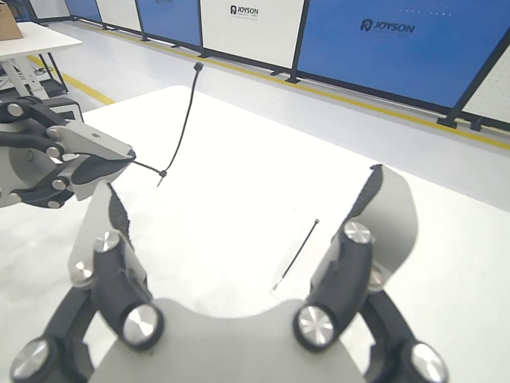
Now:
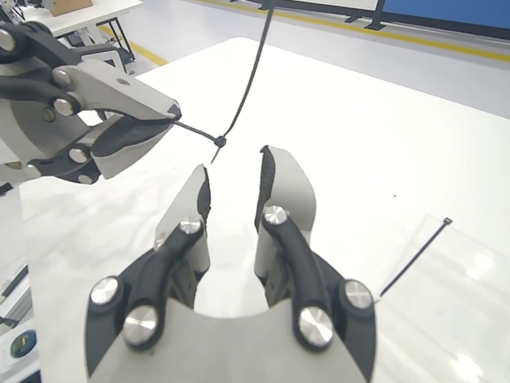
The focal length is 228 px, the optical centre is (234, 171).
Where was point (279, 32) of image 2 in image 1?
[217, 79]
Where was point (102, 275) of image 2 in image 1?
[47, 302]
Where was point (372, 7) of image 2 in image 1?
[289, 66]
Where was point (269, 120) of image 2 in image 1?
[204, 156]
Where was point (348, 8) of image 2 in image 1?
[271, 64]
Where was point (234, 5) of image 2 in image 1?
[175, 51]
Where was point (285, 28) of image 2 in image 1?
[222, 75]
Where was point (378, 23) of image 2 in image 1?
[295, 78]
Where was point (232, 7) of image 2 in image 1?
[173, 52]
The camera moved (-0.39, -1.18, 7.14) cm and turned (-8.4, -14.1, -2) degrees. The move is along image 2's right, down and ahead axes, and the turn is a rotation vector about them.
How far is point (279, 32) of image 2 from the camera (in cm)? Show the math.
In image 1: (217, 79)
Lens distortion: small
Corrected for the turn = (217, 79) rotated by (8.4, 14.1, 2) degrees = (279, 36)
Parallax in y = 36 − 32 = 4 px, too small to triangulate
Estimated depth ≈ 218.9 cm
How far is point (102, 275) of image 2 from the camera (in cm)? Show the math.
In image 1: (47, 302)
Lens distortion: too large to triangulate
Estimated depth ≈ 23.4 cm
